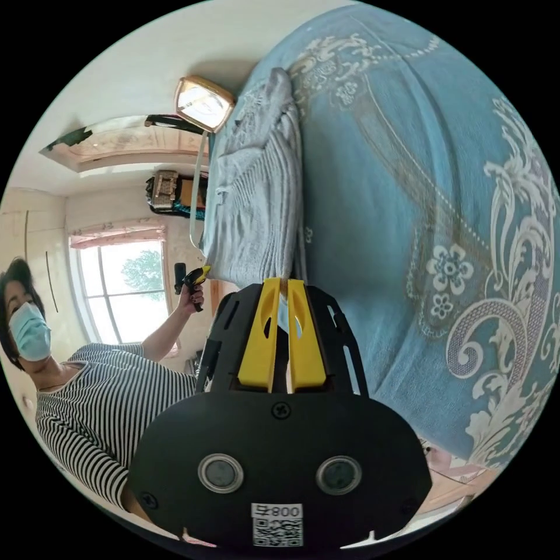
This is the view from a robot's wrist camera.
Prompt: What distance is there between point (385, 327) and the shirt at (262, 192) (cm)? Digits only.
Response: 28.4

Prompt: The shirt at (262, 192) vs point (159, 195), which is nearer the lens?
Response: shirt at (262, 192)

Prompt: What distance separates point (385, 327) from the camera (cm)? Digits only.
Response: 12.6

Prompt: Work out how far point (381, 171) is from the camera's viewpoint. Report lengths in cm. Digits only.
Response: 11.6

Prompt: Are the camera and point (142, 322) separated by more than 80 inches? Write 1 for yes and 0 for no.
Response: 1

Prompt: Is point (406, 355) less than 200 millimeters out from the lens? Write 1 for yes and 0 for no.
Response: 1

